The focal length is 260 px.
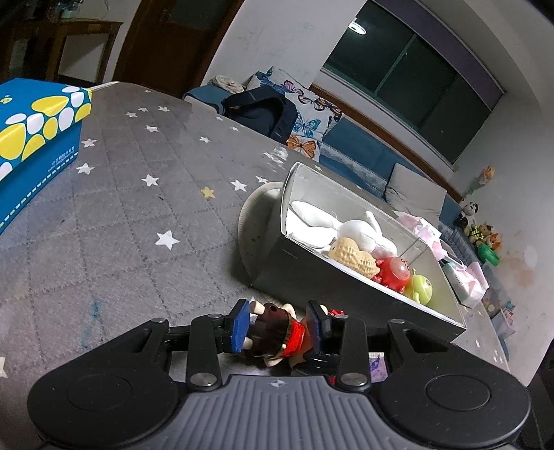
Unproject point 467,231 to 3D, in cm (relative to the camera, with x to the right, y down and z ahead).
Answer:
(185.0, -12.3, 204.0)

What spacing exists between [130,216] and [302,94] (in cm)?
165.1

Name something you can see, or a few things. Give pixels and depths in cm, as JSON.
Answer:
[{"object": "green toy", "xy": [421, 287], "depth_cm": 32.4}, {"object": "red toy", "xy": [395, 273], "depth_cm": 32.4}, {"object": "white plush rabbit", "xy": [360, 235], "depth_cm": 34.1}, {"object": "box", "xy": [312, 277], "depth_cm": 22.4}, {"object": "peanut", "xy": [353, 256], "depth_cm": 30.3}, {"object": "round mat", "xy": [249, 215], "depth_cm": 33.2}]

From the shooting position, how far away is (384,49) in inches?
75.76

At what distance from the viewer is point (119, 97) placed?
0.40 meters

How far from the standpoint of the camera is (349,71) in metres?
2.12

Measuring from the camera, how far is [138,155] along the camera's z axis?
30.2 cm

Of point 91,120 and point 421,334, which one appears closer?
point 421,334

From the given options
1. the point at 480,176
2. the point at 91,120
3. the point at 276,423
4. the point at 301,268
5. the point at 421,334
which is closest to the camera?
the point at 276,423

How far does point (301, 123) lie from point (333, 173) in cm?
106.0

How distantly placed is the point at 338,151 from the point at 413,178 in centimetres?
68.0

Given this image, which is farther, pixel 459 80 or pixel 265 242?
pixel 459 80

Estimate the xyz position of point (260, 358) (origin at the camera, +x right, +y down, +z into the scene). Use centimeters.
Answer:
(-1.5, 9.5, 19.7)

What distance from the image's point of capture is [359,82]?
7.231 ft

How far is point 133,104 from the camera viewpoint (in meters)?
0.41

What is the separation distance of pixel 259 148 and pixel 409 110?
8.804ft

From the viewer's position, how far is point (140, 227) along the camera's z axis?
22.8cm

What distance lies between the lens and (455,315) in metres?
0.29
